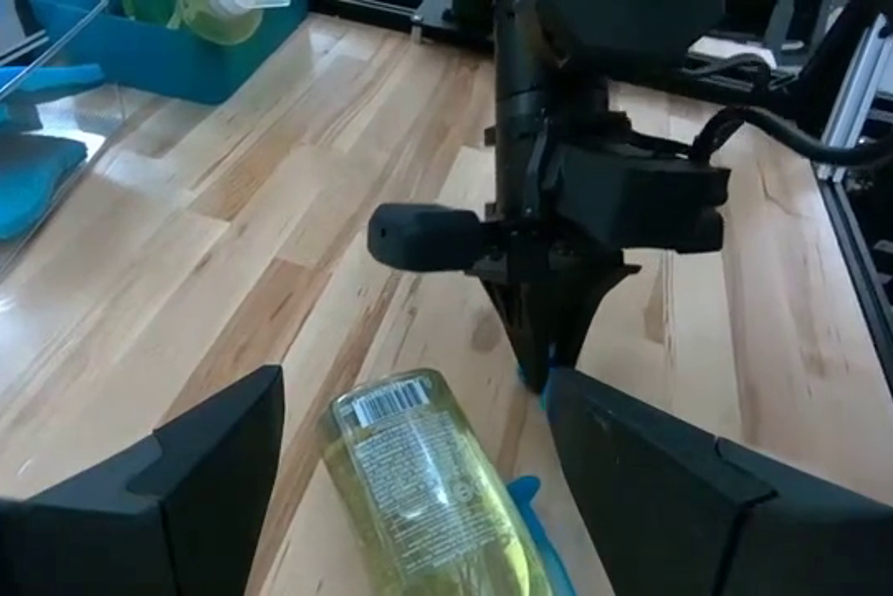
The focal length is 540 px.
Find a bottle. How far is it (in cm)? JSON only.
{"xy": [445, 540], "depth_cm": 20.1}
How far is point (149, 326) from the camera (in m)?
0.33
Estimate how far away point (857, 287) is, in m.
0.43
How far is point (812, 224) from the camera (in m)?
0.48
